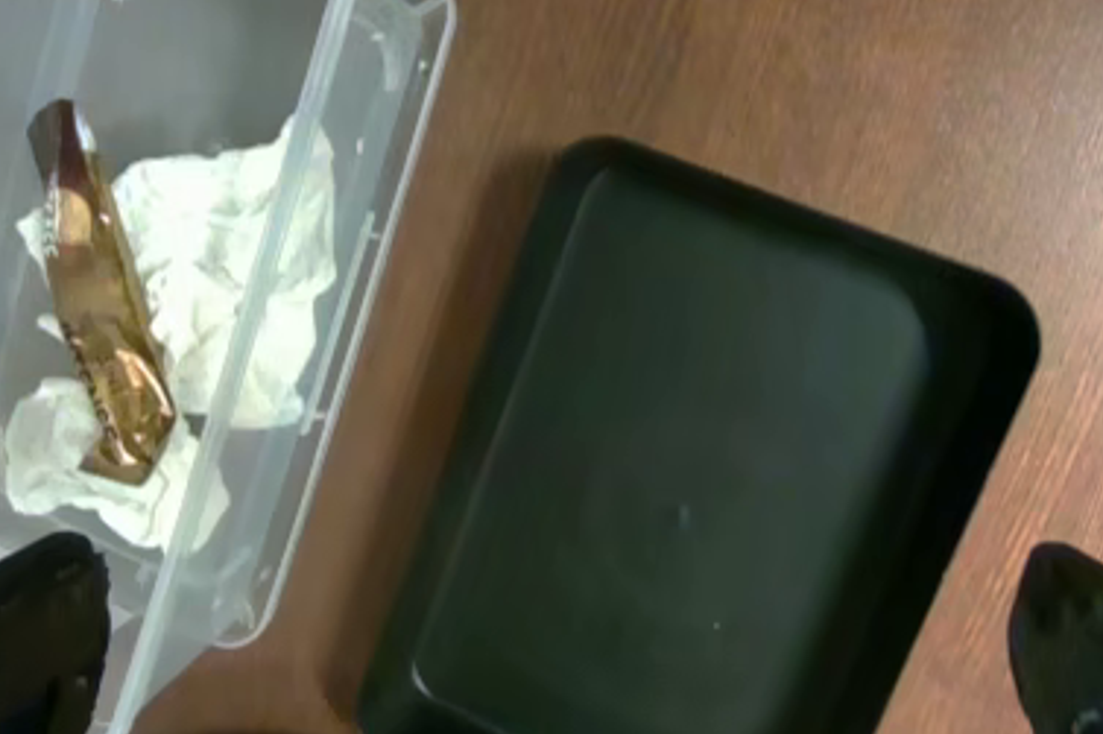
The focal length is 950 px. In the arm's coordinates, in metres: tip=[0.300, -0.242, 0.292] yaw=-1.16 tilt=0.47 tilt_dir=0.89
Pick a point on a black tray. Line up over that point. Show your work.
Black tray: pixel (753, 375)
Where the gripper would land: (728, 317)
Offset right in the picture ≈ 0.009 m
Offset up in the picture ≈ -0.024 m
Picture right, in the arm's axes = (cos(yaw), sin(yaw)) = (cos(-1.16), sin(-1.16)) = (0.399, -0.917)
Picture up, in the arm's axes = (-sin(yaw), cos(yaw)) = (0.917, 0.399)
Move = offset right × picture right + offset up × picture up = 0.009 × (0.399, -0.917) + (-0.024) × (0.917, 0.399) = (-0.018, -0.018) m
Target = tip + move = (0.300, -0.242) + (-0.018, -0.018) = (0.282, -0.260) m
Length of the move = √((-0.018)² + (-0.018)²) = 0.025 m
Lined up before the move (within 0.02 m)? 0.025 ≥ 0.02, so no
